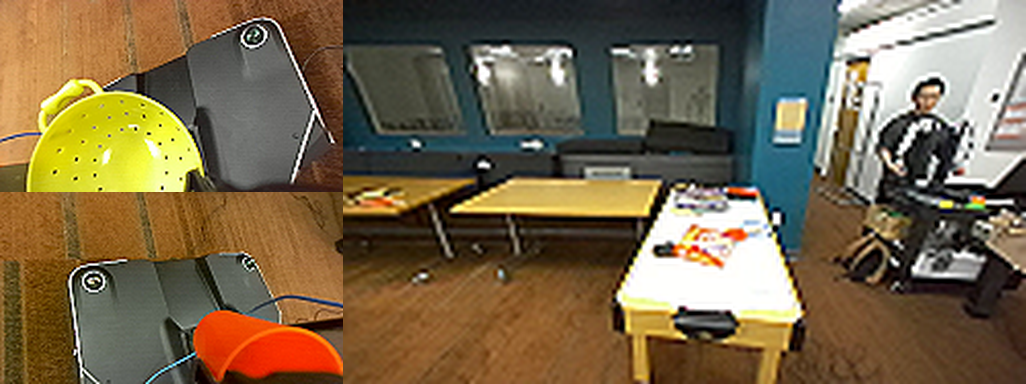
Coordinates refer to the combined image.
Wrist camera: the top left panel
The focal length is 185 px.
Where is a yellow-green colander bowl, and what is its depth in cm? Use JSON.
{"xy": [113, 150], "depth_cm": 16.5}
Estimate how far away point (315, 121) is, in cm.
34.3
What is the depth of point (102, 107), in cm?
15.2
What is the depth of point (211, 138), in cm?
42.0
